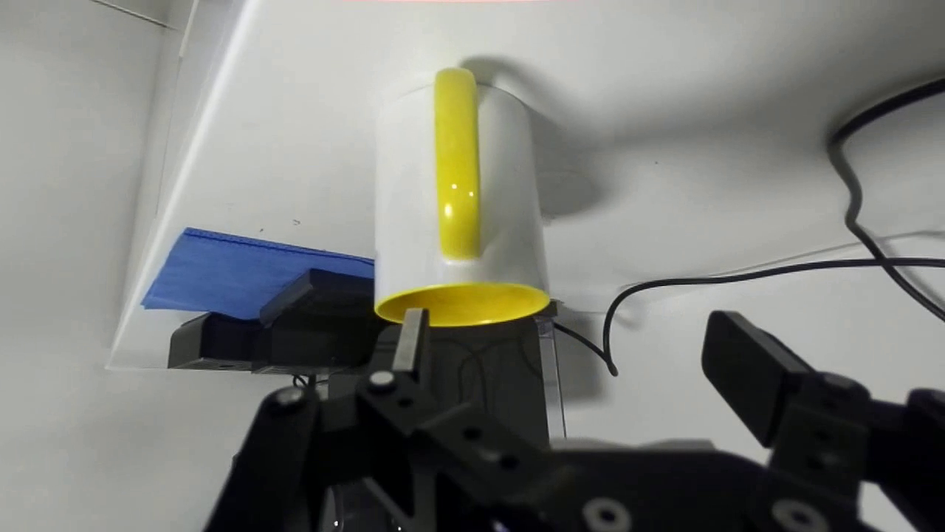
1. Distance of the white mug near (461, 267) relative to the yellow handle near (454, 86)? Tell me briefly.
Estimated: 70 mm.
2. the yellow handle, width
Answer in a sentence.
I'd estimate 15 mm.
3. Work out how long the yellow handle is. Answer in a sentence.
I'd say 75 mm.
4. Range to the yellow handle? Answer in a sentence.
It's roughly 195 mm from the lens.
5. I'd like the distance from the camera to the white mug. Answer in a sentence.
It's roughly 199 mm from the lens.
